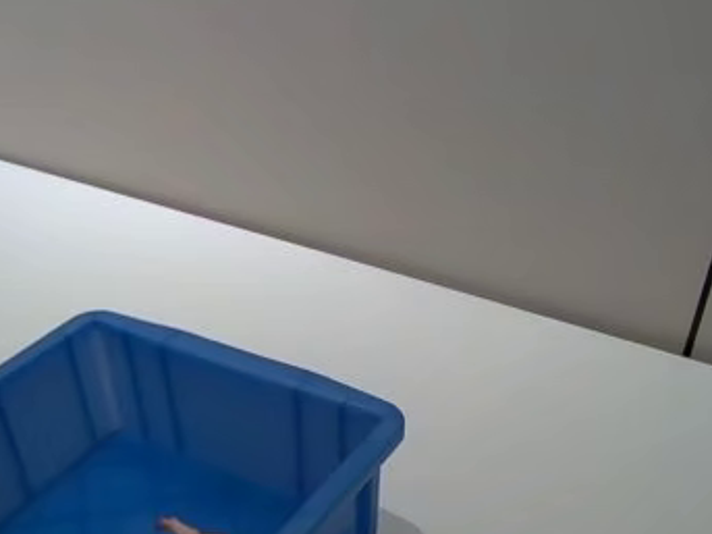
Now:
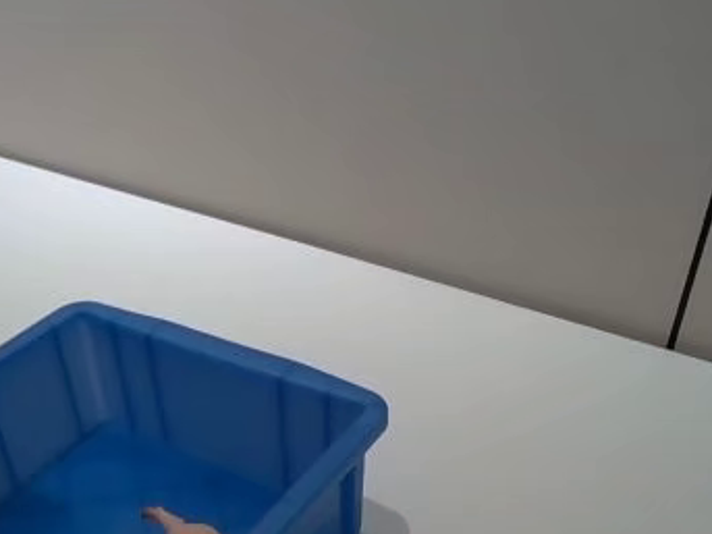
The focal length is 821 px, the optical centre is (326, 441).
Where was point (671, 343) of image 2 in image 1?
[687, 351]
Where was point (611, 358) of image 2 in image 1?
[626, 366]
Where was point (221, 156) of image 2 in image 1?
[232, 163]
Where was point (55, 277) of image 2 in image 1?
[66, 284]
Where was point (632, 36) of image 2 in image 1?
[648, 42]
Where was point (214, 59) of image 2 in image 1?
[226, 65]
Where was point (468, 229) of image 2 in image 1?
[481, 236]
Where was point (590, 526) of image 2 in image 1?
out of view
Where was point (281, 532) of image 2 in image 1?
out of view
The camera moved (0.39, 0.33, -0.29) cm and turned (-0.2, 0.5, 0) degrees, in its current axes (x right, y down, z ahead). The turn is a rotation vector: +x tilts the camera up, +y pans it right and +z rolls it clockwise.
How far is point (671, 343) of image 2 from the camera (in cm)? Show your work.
Same point in image 1: (687, 351)
Lens distortion: small
With the camera's turn undone = (687, 351) rotated by (0.2, -0.5, 0) degrees = (679, 348)
Parallax in x = 679 - 671 = 8 px, too small to triangulate
Depth by eye: about 50.8 cm
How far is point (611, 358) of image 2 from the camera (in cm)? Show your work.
Same point in image 1: (626, 366)
Lens distortion: small
With the camera's turn undone = (626, 366) rotated by (0.2, -0.5, 0) degrees = (618, 363)
Parallax in x = 618 - 611 = 7 px, too small to triangulate
Depth by eye: about 49.1 cm
